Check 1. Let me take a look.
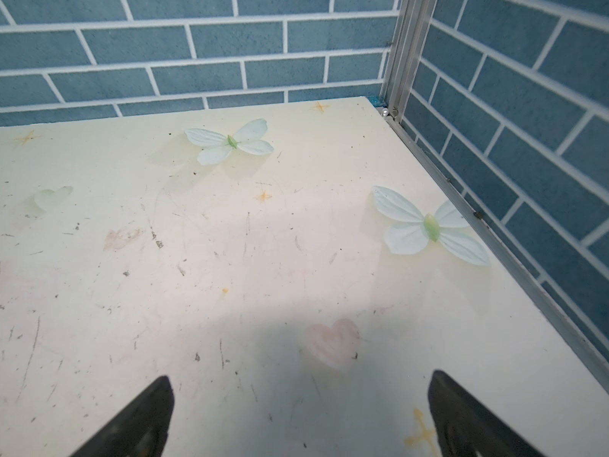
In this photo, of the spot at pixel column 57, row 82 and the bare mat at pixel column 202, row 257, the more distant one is the spot at pixel column 57, row 82.
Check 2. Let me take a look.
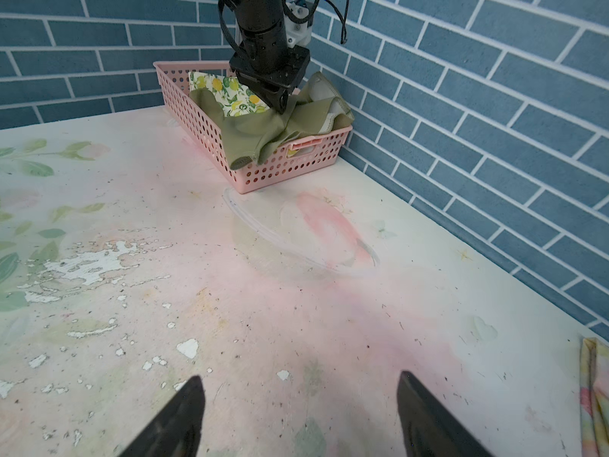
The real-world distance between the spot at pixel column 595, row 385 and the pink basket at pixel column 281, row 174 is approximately 507 mm.
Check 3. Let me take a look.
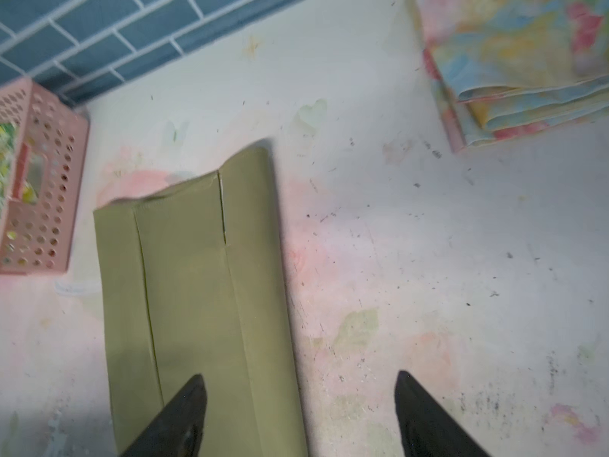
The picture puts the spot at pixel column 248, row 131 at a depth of 321 mm.
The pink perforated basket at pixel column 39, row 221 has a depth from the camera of 337 mm.
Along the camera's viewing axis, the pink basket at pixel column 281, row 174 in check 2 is 471 mm out.
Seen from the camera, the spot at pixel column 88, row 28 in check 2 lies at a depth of 472 mm.
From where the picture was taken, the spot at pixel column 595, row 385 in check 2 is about 319 mm away.
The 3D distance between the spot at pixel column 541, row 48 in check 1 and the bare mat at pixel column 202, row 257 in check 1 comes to 342 mm.
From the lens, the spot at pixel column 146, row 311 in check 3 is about 312 mm away.
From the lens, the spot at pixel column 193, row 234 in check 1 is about 224 mm away.
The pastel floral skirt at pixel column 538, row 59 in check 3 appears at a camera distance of 222 mm.
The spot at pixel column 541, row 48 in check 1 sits 241 mm from the camera.
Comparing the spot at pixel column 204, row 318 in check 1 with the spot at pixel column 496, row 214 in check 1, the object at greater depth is the spot at pixel column 496, row 214 in check 1.
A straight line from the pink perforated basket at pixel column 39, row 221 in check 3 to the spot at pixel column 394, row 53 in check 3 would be 486 mm long.
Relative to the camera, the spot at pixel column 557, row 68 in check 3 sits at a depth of 218 mm.
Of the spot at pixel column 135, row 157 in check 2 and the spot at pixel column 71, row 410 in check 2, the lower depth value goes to the spot at pixel column 71, row 410 in check 2.
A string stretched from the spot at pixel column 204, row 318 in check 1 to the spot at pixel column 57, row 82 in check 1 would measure 388 mm.
